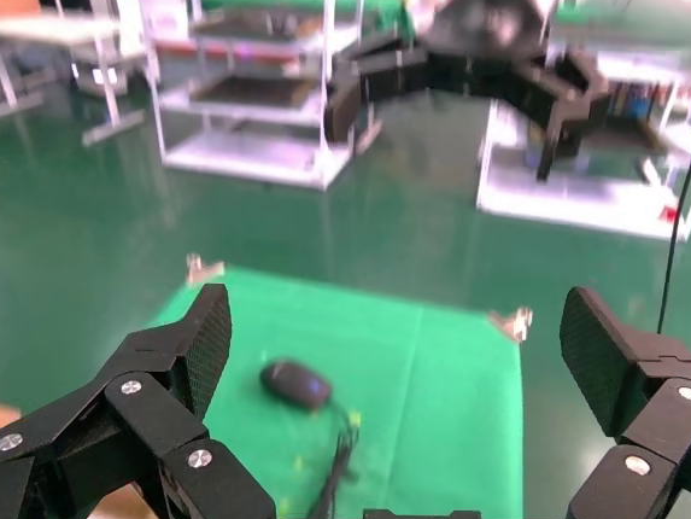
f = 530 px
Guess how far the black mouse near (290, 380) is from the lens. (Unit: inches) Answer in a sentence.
Relative to the camera, the black mouse near (290, 380) sits at a depth of 26.3in.

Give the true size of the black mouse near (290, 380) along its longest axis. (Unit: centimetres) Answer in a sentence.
Physically, the black mouse near (290, 380) is about 9.3cm in length.

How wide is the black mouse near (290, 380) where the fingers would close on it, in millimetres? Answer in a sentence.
Width-wise, the black mouse near (290, 380) comes in at 48mm.

